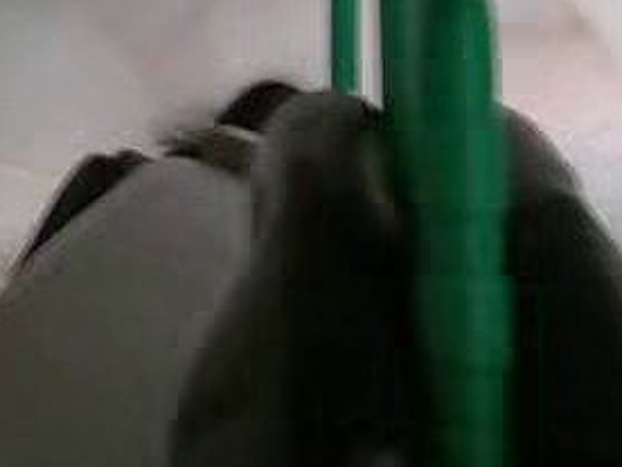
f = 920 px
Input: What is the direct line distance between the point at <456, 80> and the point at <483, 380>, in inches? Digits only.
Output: 0.9
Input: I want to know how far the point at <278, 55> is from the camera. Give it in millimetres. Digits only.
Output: 588
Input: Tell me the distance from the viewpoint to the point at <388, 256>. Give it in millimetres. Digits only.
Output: 67
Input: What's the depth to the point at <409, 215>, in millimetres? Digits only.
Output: 68
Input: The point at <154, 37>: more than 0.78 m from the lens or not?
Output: no
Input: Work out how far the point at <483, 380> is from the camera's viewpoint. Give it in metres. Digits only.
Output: 0.061
